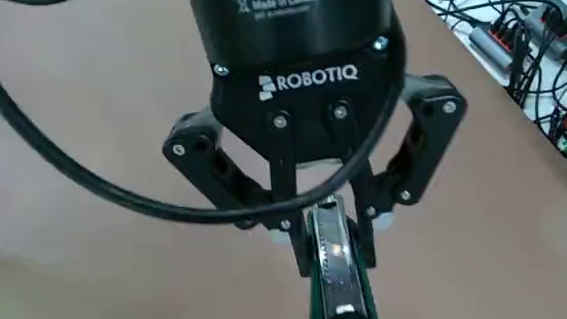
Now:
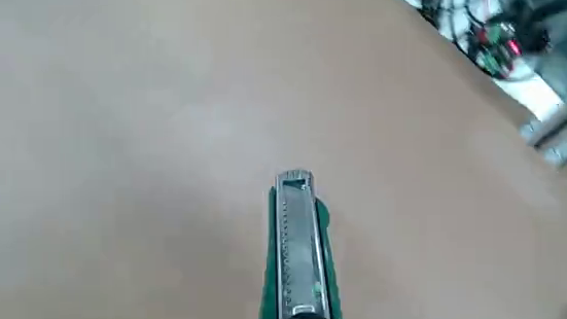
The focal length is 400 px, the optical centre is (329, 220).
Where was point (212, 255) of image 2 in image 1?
[277, 286]
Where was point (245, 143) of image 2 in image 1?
hidden
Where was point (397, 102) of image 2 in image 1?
[474, 171]
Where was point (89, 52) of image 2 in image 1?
[200, 84]
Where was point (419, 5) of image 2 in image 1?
[507, 84]
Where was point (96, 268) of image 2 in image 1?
[169, 277]
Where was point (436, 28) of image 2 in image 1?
[522, 108]
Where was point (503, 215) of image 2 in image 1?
out of view
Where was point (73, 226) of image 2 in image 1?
[157, 235]
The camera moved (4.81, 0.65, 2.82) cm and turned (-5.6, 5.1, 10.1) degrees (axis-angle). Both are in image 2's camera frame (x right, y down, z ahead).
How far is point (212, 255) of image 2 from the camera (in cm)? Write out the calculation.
In image 1: (277, 286)
Lens distortion: small
With the camera's turn undone = (277, 286) rotated by (5.6, -5.1, -10.1) degrees = (250, 258)
Shift in x = 250 − 212 = 38 px
Pixels from centre = 250 − 329 = -79 px
Depth = (focal length × move right − pixels from centre × move ahead) / shift = (400 × 4.81 − (-79) × 2.82) / 38 = (1924 − (-222.78)) / 38 = 2146.78 / 38 = 56.5 cm
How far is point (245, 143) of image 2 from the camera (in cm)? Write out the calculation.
In image 1: hidden, so can't triangulate
Depth ≈ 59.4 cm
